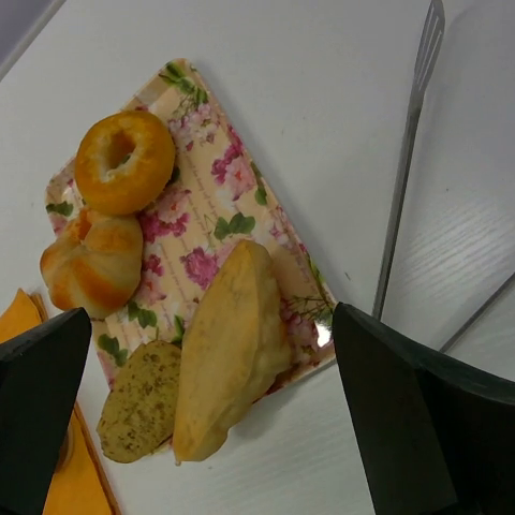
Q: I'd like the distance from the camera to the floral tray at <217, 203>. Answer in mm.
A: around 353 millimeters
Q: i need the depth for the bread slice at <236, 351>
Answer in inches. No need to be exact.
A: around 11 inches
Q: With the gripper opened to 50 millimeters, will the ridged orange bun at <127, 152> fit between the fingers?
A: nope
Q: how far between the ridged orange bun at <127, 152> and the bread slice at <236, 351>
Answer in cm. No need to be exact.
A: around 20 centimeters
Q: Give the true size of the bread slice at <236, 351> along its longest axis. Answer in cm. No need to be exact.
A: around 12 centimeters
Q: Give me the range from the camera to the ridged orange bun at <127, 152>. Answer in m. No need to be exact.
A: around 0.37 meters
